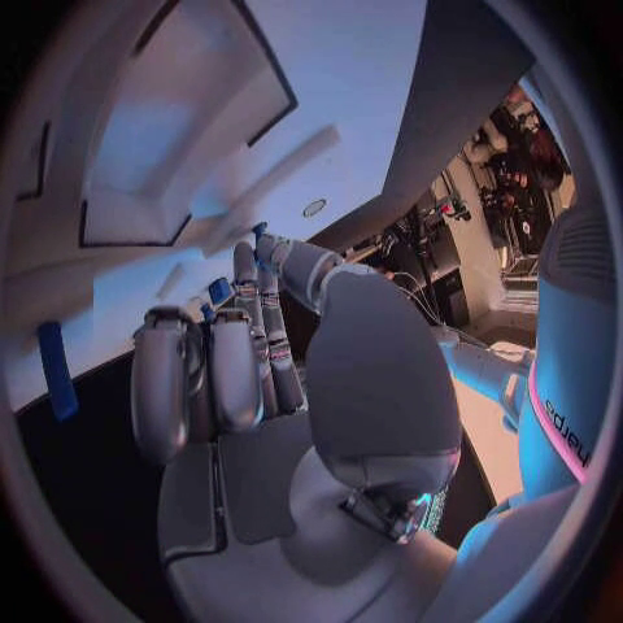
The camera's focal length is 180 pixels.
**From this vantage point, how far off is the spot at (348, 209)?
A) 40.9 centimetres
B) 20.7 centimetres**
B

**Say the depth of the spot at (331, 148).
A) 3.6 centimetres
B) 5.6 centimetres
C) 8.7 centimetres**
C

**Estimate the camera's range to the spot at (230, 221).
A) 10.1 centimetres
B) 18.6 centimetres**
A

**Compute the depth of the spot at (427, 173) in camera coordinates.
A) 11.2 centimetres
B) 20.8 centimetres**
B

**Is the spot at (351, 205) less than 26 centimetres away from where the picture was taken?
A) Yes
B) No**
A

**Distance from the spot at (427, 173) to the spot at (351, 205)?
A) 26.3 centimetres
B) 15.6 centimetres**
B

